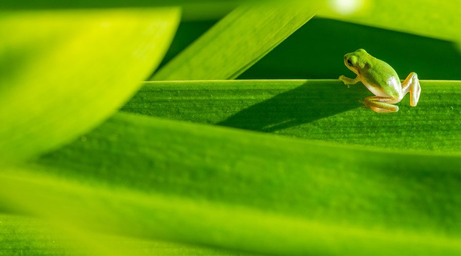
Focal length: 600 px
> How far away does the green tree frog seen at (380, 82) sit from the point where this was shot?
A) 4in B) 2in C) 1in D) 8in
D) 8in
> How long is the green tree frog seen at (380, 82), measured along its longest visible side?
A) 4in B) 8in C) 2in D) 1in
D) 1in
